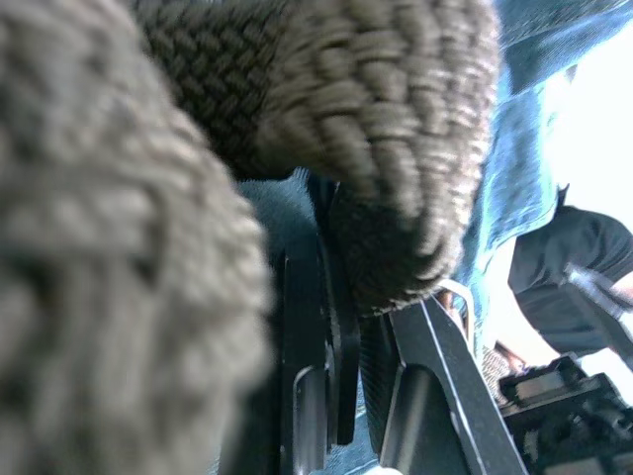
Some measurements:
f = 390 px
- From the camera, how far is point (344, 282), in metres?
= 0.068
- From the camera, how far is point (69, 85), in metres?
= 0.046
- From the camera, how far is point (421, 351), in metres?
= 0.060
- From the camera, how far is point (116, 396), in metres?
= 0.043
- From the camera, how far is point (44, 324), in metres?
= 0.041
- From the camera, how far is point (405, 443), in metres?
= 0.066
